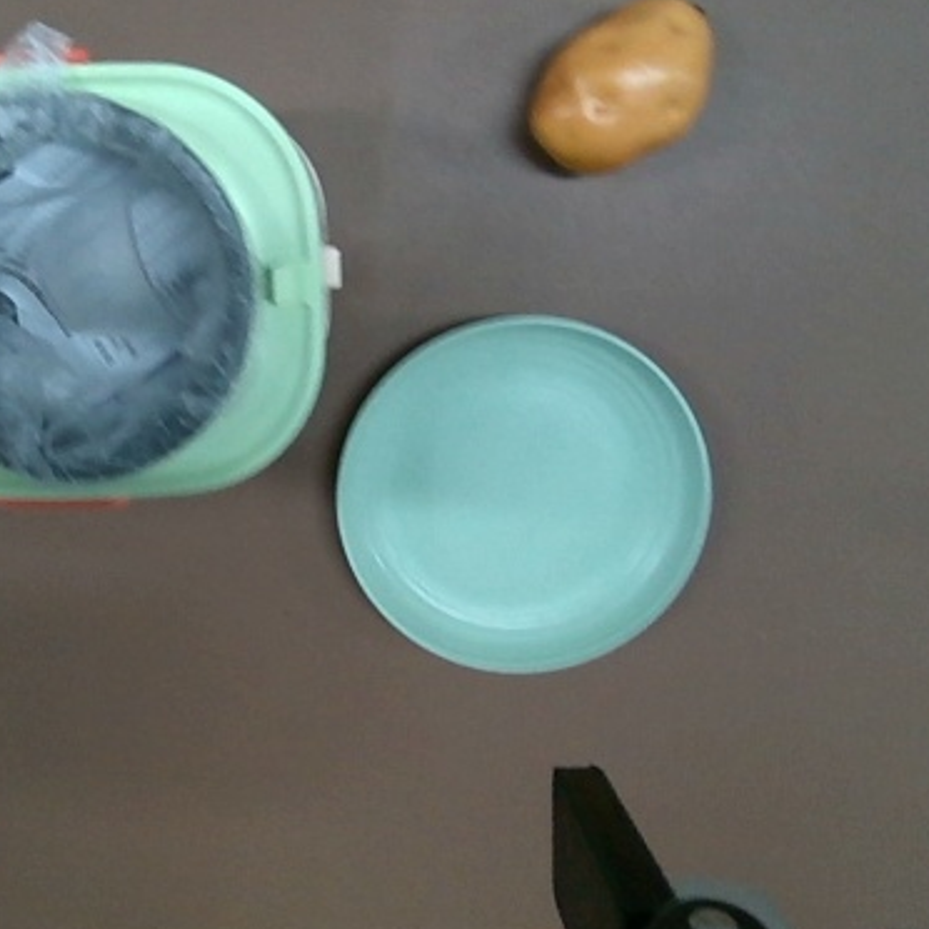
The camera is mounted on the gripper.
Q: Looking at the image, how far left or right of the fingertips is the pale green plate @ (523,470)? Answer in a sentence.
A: To be in line with the pale green plate @ (523,470), the fingertips should slide 10.9 centimeters right.
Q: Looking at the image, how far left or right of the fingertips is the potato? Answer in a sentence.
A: To be in line with the potato, the fingertips should slide 13.7 centimeters right.
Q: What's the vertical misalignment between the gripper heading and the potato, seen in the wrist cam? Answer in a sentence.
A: In the gripper's frame, the potato's up/down displacement from the approach line is 17.0 centimeters up.
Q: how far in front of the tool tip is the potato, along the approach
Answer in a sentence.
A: For the fingertips to be even with the potato, the arm must advance 30.4 centimeters.
